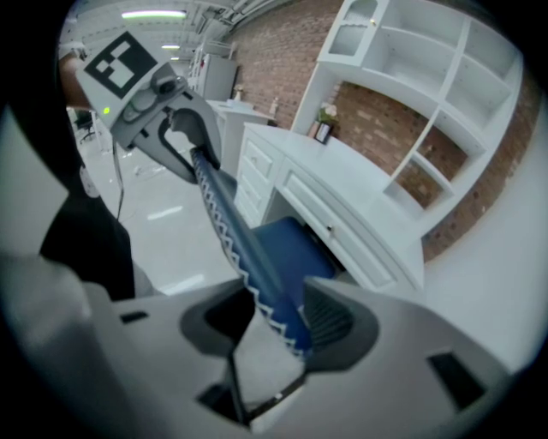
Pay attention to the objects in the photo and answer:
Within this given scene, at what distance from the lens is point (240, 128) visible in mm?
1109

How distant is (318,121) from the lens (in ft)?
2.715

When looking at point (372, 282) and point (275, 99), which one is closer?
point (372, 282)

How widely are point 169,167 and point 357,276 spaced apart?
20.28 inches

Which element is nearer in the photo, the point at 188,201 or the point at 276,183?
the point at 276,183

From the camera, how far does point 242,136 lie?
119.3 cm

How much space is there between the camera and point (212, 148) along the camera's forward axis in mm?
149

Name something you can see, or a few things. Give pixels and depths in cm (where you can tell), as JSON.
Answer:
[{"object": "white desk", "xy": [342, 184], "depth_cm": 40.8}, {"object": "small plant", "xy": [325, 112], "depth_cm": 72.7}, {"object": "blue seat", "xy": [295, 244]}]

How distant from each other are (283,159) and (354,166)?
496 millimetres

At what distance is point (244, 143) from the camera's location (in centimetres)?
68.3

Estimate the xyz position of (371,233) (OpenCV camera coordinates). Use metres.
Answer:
(0.244, 0.048, 0.298)

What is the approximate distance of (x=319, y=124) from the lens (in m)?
0.833

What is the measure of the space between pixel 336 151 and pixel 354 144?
142 millimetres

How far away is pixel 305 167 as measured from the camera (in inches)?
16.43

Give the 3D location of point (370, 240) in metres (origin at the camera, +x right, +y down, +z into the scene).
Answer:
(0.248, 0.068, 0.305)

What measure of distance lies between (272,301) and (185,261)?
3.020 feet

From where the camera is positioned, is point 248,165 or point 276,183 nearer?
point 276,183

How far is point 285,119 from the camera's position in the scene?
118.3 centimetres
